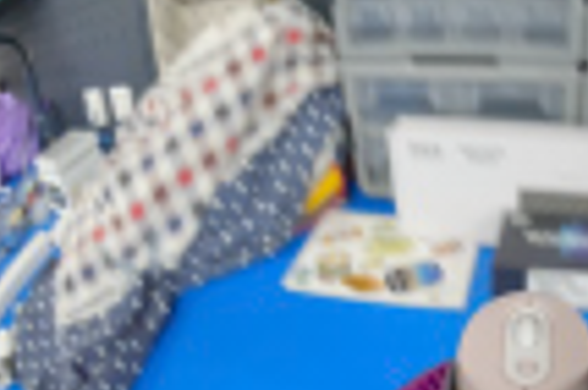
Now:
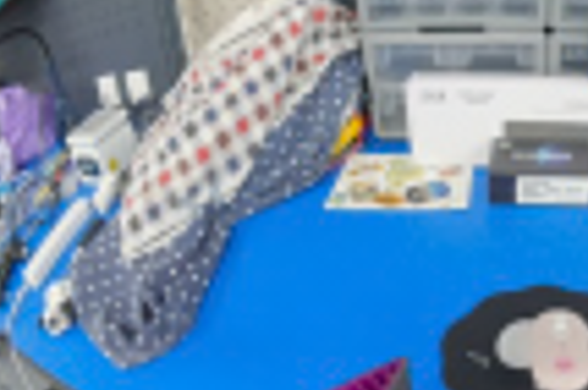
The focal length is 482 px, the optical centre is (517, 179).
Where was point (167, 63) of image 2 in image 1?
[150, 82]
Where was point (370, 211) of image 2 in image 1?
[339, 297]
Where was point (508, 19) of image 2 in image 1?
[530, 49]
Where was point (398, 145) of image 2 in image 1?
[387, 206]
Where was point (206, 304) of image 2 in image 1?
out of view
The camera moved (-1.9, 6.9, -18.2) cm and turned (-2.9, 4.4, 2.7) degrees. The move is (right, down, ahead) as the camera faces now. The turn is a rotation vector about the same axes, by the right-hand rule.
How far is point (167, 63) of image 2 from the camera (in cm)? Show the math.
Match in image 1: (150, 82)
Lens distortion: too large to triangulate
Depth ≈ 89.7 cm
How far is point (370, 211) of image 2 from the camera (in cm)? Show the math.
Match in image 1: (339, 297)
Lens distortion: too large to triangulate
Depth ≈ 66.1 cm
